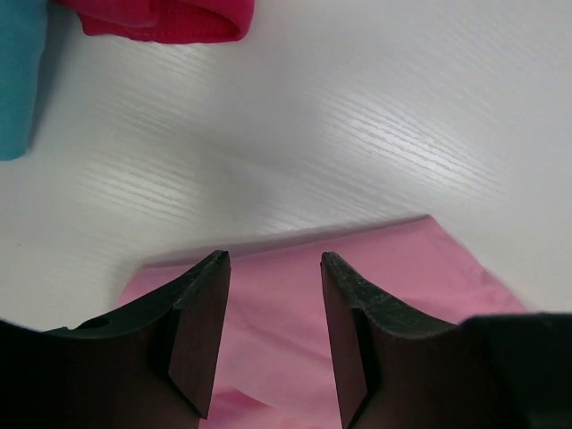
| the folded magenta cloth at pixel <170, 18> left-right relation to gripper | Left. |
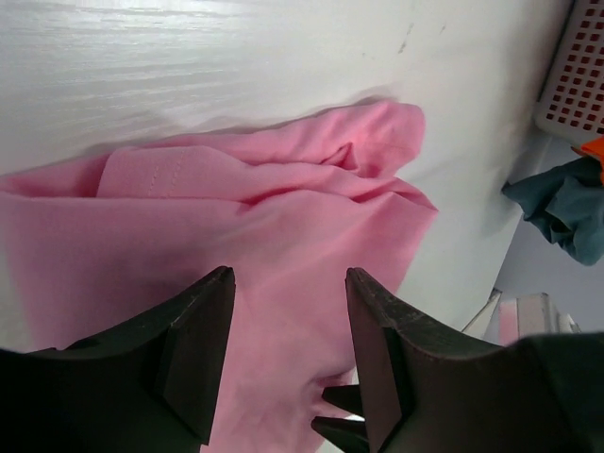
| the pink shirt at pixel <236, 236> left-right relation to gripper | Left. |
